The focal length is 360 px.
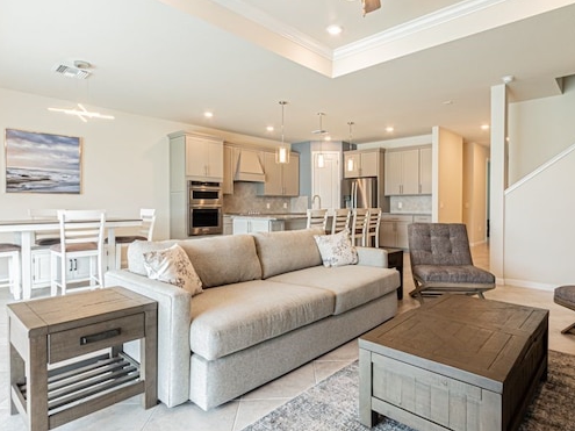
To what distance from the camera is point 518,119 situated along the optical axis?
5.19 meters

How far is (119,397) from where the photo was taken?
1.80m

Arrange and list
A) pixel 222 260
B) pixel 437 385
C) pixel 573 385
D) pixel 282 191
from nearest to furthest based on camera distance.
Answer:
pixel 437 385
pixel 573 385
pixel 222 260
pixel 282 191

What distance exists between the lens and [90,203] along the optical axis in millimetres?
5763

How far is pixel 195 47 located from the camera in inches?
138

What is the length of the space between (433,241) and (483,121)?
3.64 metres

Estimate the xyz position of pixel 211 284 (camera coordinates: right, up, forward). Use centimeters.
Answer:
(-54, -50, 264)

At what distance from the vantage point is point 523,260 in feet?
14.2

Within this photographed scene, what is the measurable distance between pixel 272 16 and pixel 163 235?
174 inches

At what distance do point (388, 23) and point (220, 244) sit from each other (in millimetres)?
2640

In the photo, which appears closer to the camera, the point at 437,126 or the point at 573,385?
the point at 573,385

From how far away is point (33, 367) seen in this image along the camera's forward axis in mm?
1559

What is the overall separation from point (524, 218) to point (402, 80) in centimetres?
234

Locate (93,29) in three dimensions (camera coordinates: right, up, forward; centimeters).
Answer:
(-165, 160, 327)

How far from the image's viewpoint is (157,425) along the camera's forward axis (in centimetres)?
178

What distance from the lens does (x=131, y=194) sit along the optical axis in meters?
6.17

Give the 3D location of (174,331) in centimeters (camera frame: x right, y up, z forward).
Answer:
(-57, -60, 187)

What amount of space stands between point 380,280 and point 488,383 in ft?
5.56

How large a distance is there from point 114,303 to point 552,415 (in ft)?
7.57

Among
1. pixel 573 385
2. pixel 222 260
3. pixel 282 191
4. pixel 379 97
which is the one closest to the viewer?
pixel 573 385

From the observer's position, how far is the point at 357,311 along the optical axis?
2757 mm

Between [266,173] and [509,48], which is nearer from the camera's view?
[509,48]

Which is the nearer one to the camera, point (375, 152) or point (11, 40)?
point (11, 40)
